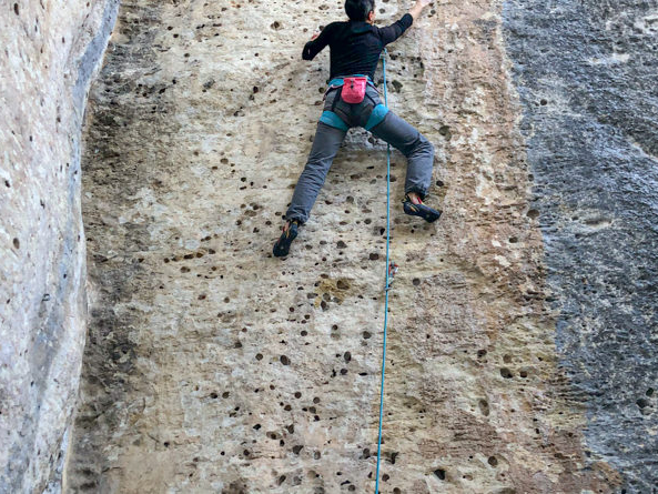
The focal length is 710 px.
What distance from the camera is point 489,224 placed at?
11.8 feet

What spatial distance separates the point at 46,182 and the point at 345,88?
1533 mm

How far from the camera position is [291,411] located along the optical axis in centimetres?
325

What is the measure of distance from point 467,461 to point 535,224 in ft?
3.99

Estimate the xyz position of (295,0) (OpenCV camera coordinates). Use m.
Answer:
(-0.20, -1.51, 4.36)

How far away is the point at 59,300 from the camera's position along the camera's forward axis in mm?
3158

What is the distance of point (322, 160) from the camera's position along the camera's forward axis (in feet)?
12.1

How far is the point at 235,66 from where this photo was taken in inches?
163

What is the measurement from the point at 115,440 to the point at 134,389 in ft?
0.80

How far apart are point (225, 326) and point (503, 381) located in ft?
4.37

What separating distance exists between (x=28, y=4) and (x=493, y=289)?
244 cm

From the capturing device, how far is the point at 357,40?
378 cm

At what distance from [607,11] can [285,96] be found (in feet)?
6.34

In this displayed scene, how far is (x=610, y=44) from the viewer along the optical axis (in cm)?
403

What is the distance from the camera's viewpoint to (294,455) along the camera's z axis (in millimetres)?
3169

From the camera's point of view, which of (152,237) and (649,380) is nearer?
(649,380)

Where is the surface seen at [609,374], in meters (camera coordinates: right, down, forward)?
(1.24, 0.57, 3.16)

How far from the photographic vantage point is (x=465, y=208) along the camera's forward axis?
3.66m

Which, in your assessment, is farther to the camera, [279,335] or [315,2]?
[315,2]

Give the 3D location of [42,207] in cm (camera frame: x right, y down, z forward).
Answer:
(-122, -17, 301)
